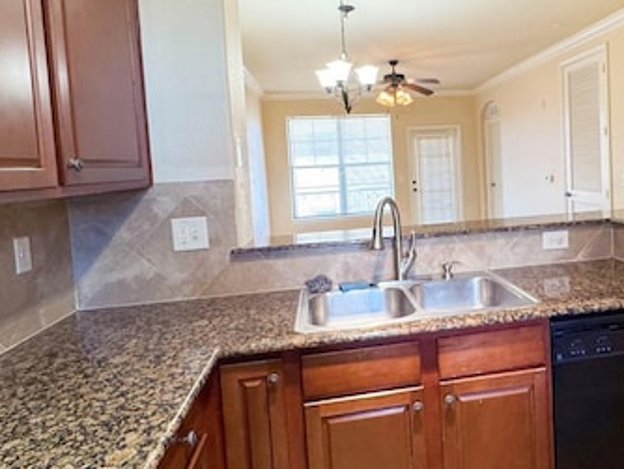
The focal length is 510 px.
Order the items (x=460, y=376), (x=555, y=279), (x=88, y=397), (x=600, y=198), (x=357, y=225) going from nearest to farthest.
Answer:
(x=88, y=397) → (x=460, y=376) → (x=555, y=279) → (x=600, y=198) → (x=357, y=225)

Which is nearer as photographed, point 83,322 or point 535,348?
point 535,348

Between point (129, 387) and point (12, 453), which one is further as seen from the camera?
point (129, 387)

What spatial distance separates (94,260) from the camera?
2132mm

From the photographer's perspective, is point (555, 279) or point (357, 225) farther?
point (357, 225)

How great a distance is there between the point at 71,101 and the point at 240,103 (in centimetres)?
94

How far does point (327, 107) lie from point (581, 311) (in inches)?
270

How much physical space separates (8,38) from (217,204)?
3.18 feet

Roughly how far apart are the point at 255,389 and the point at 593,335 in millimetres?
1073

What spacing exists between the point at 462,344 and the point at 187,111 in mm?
1333

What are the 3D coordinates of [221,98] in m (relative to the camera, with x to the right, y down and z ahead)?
(-0.33, -0.53, 2.05)

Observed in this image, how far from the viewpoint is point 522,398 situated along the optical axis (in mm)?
1592

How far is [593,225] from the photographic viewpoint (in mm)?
2110

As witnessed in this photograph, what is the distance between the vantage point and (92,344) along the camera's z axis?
1743 mm

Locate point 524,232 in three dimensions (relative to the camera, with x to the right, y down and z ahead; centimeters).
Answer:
(94, -1, 211)

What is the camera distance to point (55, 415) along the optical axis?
4.15 feet

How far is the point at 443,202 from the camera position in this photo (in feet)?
27.7

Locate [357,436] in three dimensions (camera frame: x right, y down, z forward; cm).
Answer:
(16, 61, 161)

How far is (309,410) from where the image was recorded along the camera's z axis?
1601 mm

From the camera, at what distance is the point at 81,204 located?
2.12 meters

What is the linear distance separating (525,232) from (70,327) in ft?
5.73

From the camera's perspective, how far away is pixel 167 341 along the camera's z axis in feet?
5.53

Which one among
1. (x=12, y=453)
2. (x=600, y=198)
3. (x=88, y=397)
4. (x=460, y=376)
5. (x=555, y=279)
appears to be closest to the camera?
(x=12, y=453)
